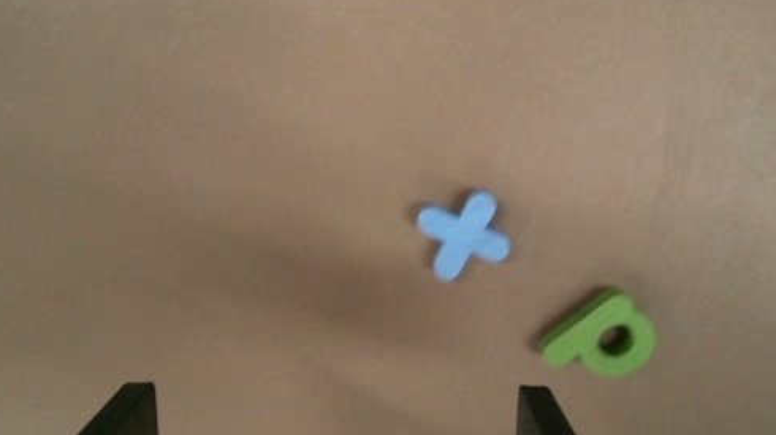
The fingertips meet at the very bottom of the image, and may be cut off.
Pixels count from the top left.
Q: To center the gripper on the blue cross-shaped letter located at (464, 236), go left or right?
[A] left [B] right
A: B
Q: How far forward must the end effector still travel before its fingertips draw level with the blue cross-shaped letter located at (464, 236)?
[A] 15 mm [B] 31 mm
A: B
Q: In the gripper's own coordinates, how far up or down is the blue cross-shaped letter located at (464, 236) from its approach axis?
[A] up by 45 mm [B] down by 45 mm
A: A
